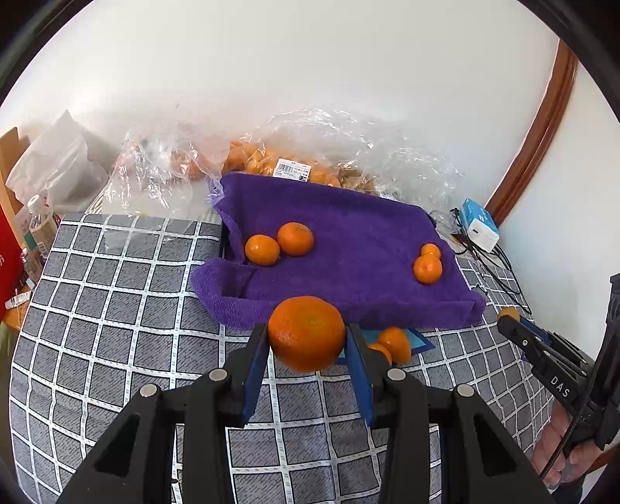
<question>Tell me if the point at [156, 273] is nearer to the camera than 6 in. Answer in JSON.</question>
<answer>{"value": false}</answer>
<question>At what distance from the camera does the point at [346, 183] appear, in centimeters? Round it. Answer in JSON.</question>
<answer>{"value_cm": 41}</answer>
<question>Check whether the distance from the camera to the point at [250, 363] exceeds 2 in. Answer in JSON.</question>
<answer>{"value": true}</answer>
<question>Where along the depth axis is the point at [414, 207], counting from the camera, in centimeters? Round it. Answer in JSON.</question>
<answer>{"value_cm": 39}</answer>
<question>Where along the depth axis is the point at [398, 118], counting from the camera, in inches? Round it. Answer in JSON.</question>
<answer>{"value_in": 16}</answer>
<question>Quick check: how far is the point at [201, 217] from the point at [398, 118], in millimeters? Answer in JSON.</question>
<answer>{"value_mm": 427}</answer>
